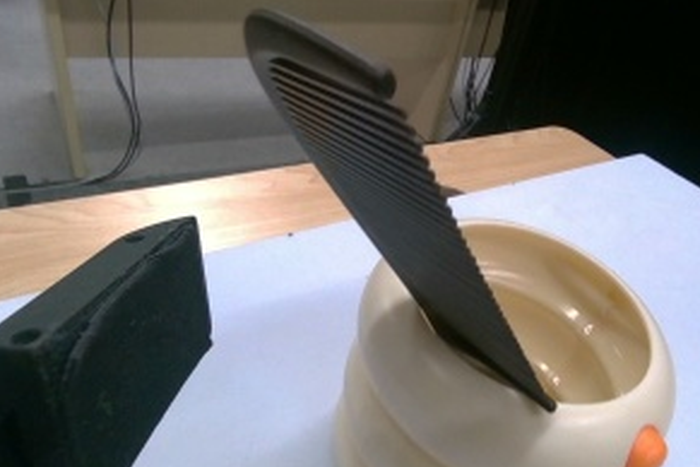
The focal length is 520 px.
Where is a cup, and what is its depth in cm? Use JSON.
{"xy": [501, 417], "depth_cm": 13.2}
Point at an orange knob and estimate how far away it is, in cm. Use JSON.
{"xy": [641, 465], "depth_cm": 13.6}
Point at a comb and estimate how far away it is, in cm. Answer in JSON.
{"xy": [381, 184], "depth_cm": 8.8}
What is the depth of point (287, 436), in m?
0.215
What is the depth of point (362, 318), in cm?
16.1
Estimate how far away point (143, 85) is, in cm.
187.6
